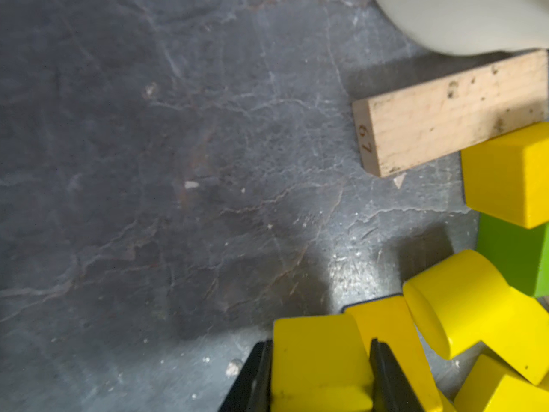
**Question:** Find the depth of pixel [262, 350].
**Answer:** 0.090 metres

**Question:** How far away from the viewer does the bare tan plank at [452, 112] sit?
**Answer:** 0.089 metres

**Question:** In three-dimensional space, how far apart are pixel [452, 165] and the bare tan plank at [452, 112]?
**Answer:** 0.028 metres

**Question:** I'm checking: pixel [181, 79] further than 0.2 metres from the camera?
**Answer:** no

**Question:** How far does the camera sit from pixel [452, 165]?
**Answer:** 0.109 metres

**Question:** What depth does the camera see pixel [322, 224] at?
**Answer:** 0.106 metres

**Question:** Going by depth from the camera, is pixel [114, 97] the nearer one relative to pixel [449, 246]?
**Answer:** yes

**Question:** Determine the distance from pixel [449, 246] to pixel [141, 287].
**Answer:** 0.122 metres

